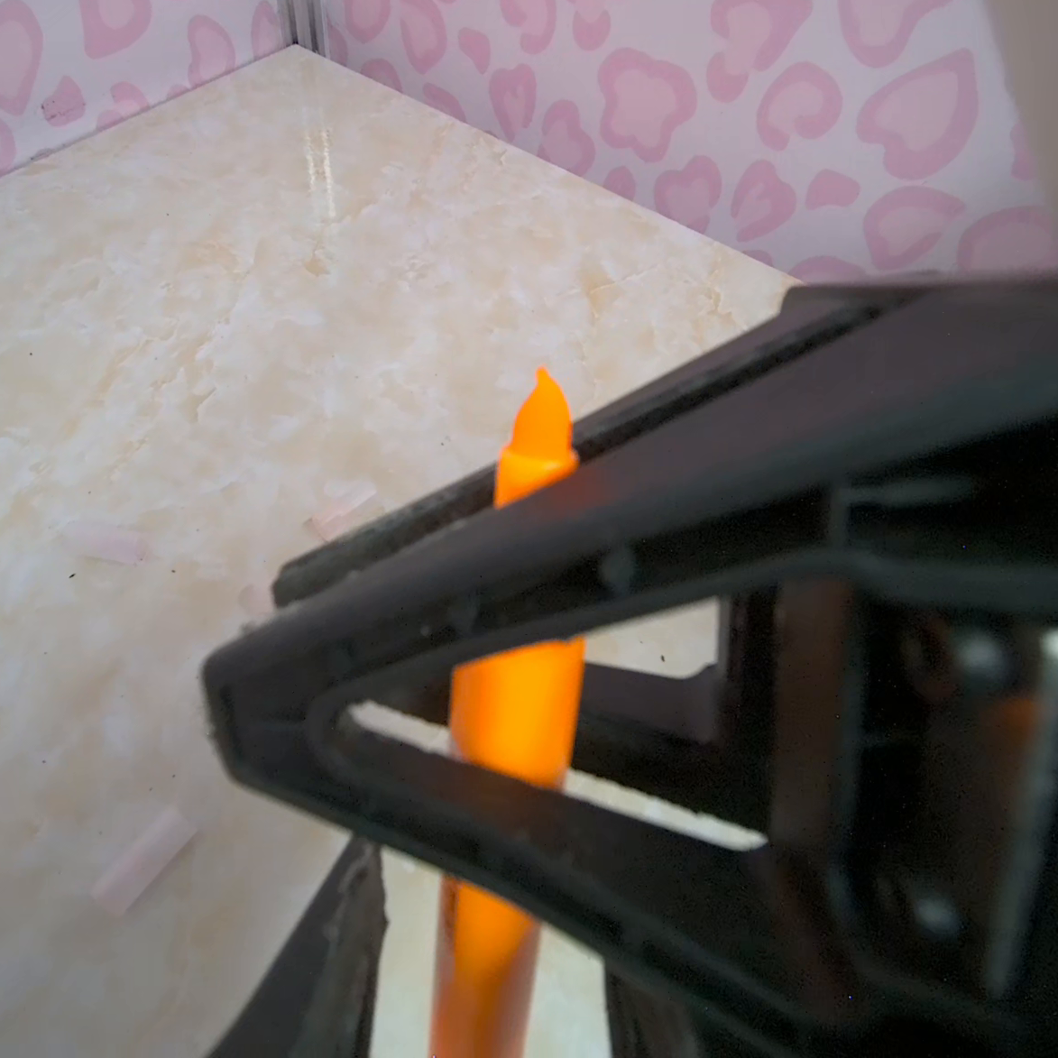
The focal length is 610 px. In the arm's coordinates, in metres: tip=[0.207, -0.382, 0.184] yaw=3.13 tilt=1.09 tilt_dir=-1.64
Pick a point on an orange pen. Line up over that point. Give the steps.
Orange pen: pixel (483, 1015)
Spot straight below the gripper: (481, 867)
Offset right in the image ≈ 0.000 m
Offset up in the image ≈ -0.017 m
Image right, in the arm's axes = (cos(yaw), sin(yaw)) = (cos(3.13), sin(3.13)) = (-1.000, 0.012)
Image up, in the arm's axes = (-sin(yaw), cos(yaw)) = (-0.012, -1.000)
Move = offset right × image right + offset up × image up = 0.000 × (-1.000, 0.012) + (-0.017) × (-0.012, -1.000) = (0.000, 0.017) m
Goal = tip + move = (0.207, -0.382) + (0.000, 0.017) = (0.207, -0.365) m
Length of the move = √(0.000² + 0.017²) = 0.017 m
Already lined up (within 0.02 m)? 0.017 < 0.02, so yes
